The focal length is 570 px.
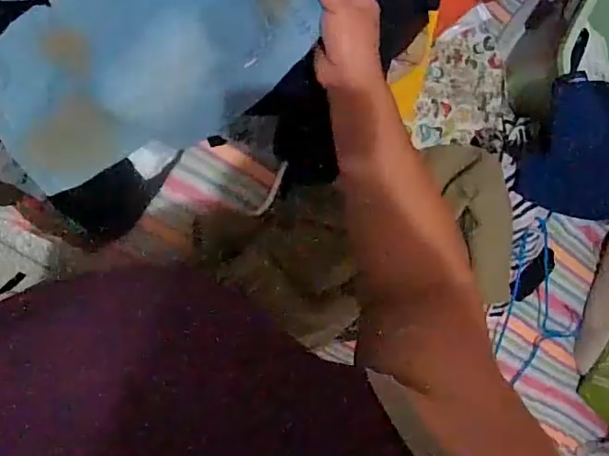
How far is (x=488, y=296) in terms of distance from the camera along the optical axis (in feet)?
3.103

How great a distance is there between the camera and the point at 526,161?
0.909 meters

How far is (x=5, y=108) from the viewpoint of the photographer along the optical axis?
25.92 inches

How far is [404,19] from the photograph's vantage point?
0.597 metres

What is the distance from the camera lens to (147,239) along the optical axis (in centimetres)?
80.9

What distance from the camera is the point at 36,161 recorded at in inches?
27.47

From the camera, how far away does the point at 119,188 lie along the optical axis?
757 millimetres

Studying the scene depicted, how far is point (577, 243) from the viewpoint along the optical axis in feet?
3.595

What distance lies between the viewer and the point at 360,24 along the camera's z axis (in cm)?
48.6
